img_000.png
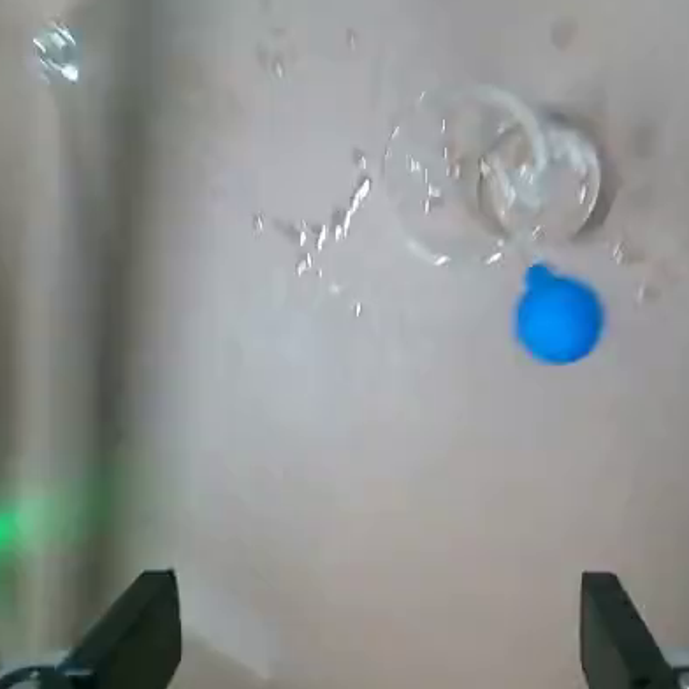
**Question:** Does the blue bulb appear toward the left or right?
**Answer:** Right.

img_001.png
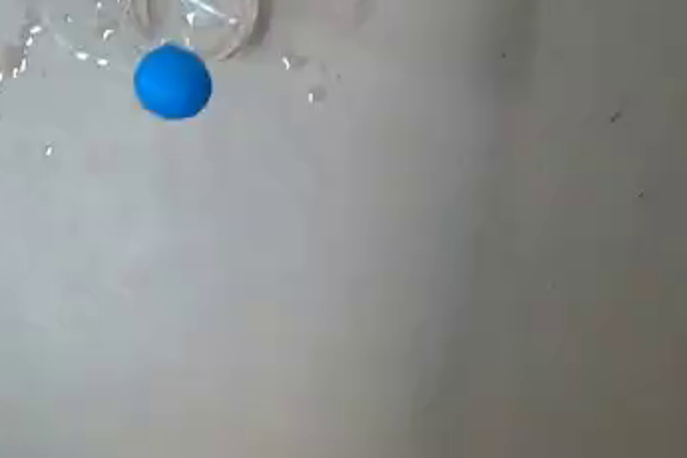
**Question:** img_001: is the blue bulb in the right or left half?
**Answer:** Left.

